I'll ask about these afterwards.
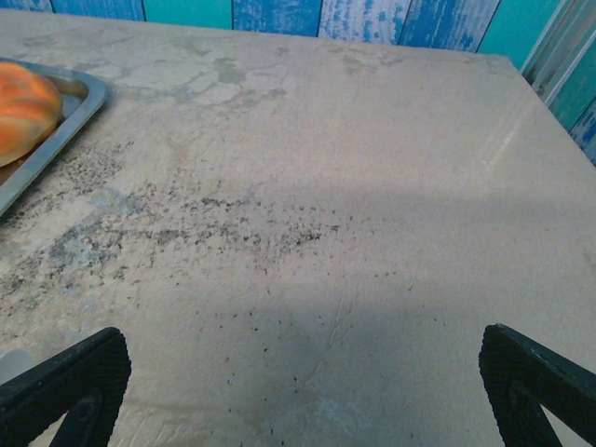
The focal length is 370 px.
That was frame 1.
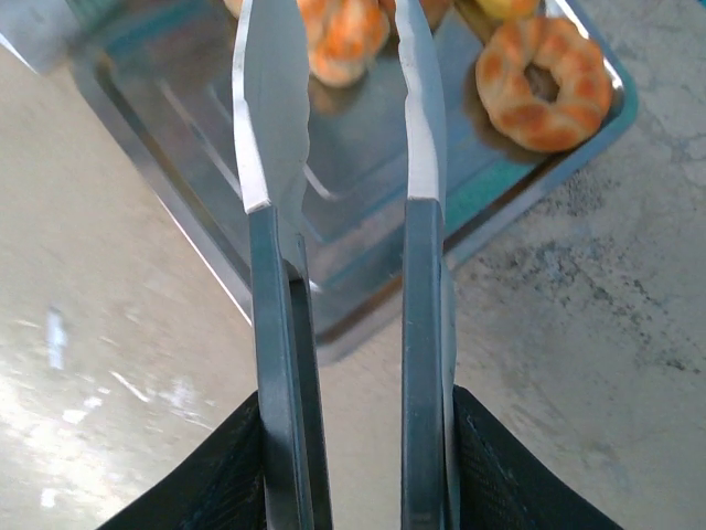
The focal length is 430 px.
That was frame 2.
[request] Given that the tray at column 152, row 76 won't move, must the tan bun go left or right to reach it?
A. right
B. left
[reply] B
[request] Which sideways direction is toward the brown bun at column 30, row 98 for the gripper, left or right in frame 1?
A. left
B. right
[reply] A
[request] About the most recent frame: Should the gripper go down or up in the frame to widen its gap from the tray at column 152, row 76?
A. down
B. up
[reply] A
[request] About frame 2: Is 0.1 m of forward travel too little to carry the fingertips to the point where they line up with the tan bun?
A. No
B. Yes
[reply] B
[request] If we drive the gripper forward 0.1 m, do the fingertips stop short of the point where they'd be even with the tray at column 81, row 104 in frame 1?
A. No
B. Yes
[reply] B
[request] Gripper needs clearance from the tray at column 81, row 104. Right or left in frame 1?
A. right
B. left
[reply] A
